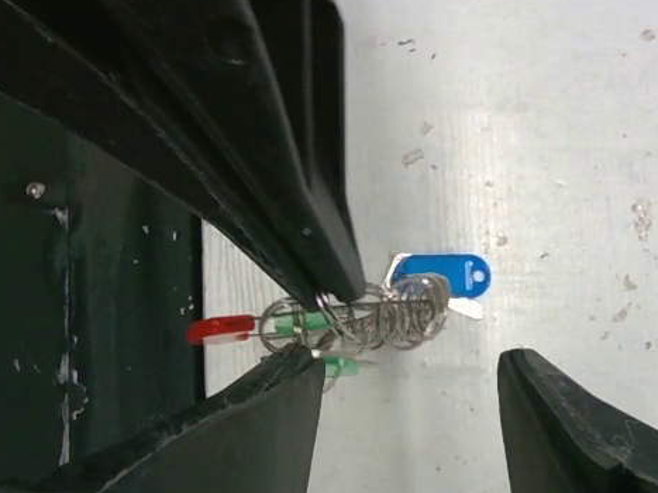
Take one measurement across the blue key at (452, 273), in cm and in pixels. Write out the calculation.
True size ≈ 4.8 cm
Edges: (395, 262), (489, 281)
Size in pixels = √((489 − 395)² + (281 − 262)²) = 96 px
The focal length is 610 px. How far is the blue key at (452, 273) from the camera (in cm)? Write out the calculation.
Depth = focal length × true size ÷ size in pixels = 610 × 4.8 ÷ 96 = 30.5 cm
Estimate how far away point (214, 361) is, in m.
0.302
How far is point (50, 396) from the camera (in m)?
0.296
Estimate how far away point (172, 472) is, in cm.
7.2
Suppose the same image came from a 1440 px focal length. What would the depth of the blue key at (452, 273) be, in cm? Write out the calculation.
Depth = focal length × true size ÷ size in pixels = 1440 × 4.8 ÷ 96 = 72.0 cm
